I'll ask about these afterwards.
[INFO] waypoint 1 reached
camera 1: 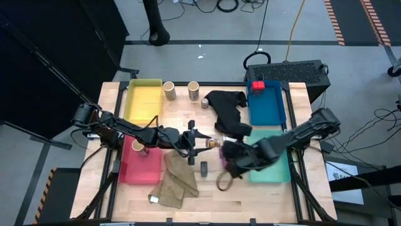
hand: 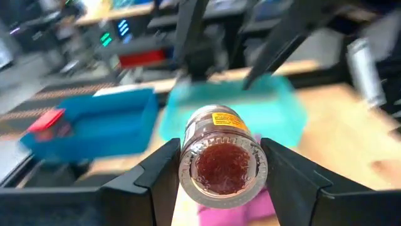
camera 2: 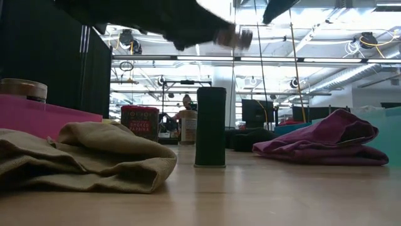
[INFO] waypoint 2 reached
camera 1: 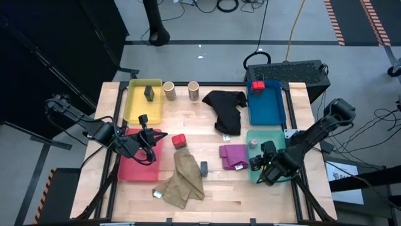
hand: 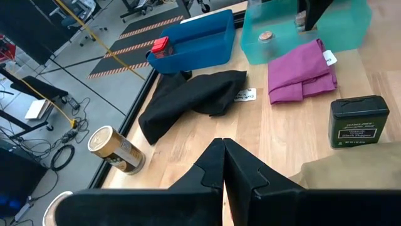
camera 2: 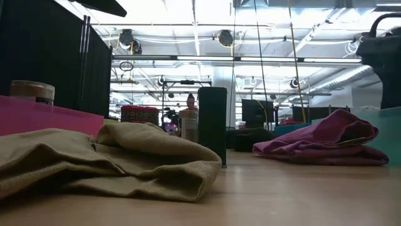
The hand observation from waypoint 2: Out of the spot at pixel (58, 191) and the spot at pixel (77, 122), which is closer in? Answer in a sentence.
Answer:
Of the spot at pixel (58, 191) and the spot at pixel (77, 122), the one in front from the camera's view is the spot at pixel (58, 191).
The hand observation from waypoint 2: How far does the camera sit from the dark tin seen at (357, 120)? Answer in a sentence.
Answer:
From where the picture was taken, the dark tin seen at (357, 120) is about 0.261 metres away.
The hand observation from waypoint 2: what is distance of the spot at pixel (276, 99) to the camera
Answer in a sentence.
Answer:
The depth of the spot at pixel (276, 99) is 0.398 metres.
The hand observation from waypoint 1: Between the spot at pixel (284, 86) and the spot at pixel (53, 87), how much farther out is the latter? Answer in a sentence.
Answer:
The spot at pixel (53, 87) sits deeper in the scene than the spot at pixel (284, 86), by 3.054 metres.
